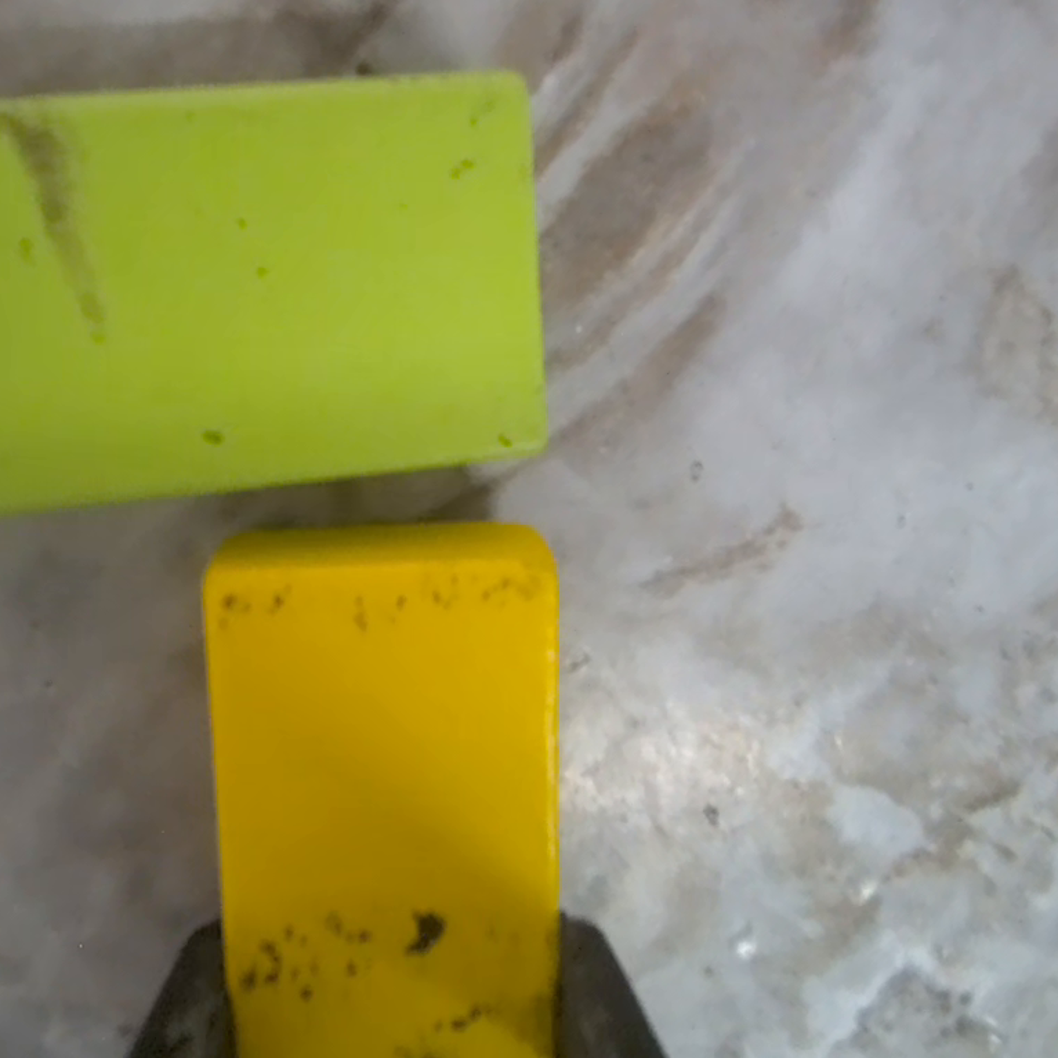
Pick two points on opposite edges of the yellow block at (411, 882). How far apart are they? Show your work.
Actual span ≈ 2.9 cm
Endpoints: (221, 884), (560, 882)
Apparent span = √((560 − 221)² + (884 − 882)²) = 339 px
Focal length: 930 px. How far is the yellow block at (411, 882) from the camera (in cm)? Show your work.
Distance from the camera = focal length × actual span ÷ apparent span = 930 × 2.9 ÷ 339 = 8.0 cm
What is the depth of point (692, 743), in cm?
10.2
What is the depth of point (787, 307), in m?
0.098
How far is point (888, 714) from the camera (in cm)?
10.6
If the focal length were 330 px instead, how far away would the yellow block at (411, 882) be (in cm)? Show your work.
Distance from the camera = focal length × actual span ÷ apparent span = 330 × 2.9 ÷ 339 = 2.8 cm
